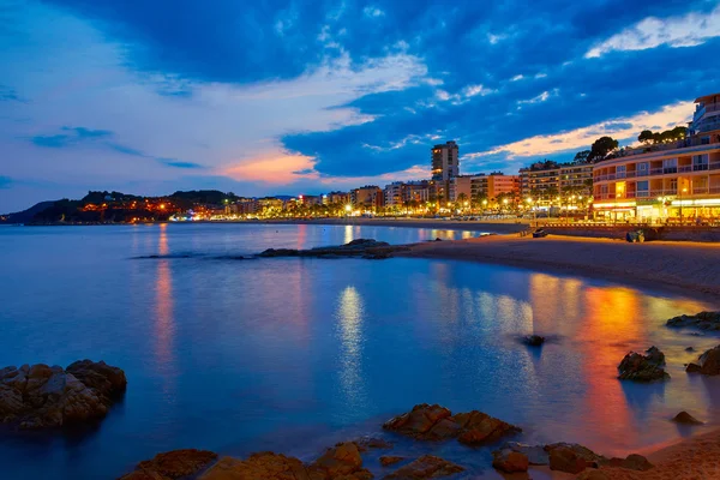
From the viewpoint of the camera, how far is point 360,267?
40.5 m

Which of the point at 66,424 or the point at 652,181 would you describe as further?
the point at 652,181

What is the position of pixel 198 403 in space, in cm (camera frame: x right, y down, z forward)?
(-359, 364, 1115)

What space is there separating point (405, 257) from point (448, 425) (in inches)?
1503

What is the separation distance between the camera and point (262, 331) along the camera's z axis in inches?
733

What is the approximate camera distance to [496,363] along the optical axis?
13.2 m

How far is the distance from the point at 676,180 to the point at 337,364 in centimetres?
4774

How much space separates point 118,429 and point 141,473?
310cm

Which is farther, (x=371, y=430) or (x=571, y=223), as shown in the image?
(x=571, y=223)

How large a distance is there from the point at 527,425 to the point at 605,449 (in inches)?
55.1

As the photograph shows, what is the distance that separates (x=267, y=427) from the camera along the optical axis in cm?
962

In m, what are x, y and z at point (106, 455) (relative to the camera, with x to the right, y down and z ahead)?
(-4.47, 3.79, 8.82)

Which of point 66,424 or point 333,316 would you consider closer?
point 66,424

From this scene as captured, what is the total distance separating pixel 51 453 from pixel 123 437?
1.16 m

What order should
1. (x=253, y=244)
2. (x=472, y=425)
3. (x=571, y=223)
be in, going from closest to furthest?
1. (x=472, y=425)
2. (x=571, y=223)
3. (x=253, y=244)

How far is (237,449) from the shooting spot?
8.73 meters

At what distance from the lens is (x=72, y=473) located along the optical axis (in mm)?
8281

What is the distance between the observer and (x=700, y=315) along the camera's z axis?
16.1 meters

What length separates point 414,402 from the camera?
35.1 feet

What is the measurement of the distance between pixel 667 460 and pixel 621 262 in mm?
26149

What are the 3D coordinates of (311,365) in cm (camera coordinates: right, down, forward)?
(-134, 347, 1386)

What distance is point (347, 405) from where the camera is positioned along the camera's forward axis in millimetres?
10656

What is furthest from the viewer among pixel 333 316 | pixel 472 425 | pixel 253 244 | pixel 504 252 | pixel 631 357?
pixel 253 244
